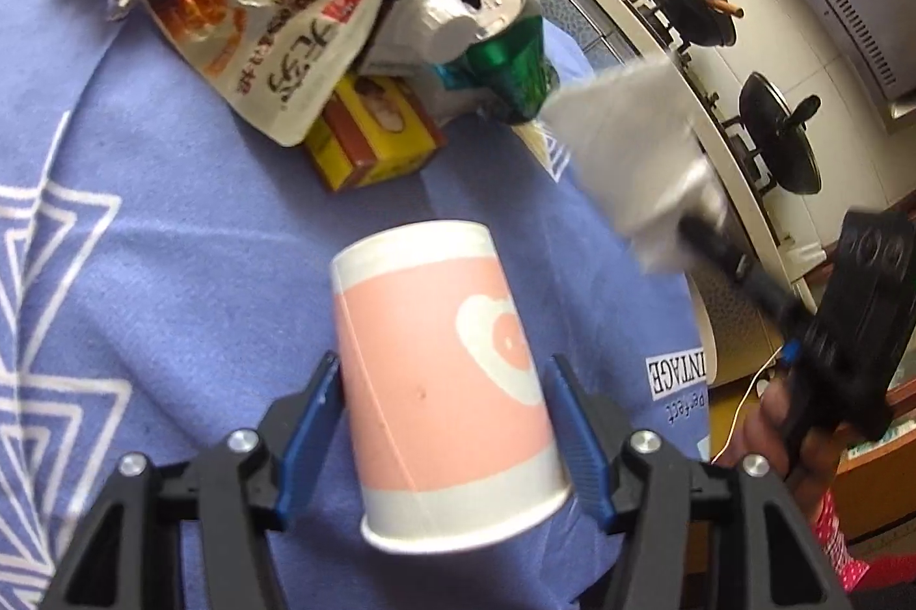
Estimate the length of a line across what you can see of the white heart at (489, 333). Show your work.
Real span ≈ 2.8 cm
Endpoints: (477, 295), (511, 396)
Span in pixels = √((511 − 477)² + (396 − 295)²) = 107 px
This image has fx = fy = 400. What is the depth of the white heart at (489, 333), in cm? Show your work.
Depth = focal length × real span / span in pixels = 400 × 2.8 / 107 = 10.5 cm
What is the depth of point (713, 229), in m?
0.17
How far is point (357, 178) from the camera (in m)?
0.15
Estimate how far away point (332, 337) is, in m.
0.14
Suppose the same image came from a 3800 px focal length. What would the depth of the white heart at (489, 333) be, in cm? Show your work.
Depth = focal length × real span / span in pixels = 3800 × 2.8 / 107 = 99.4 cm
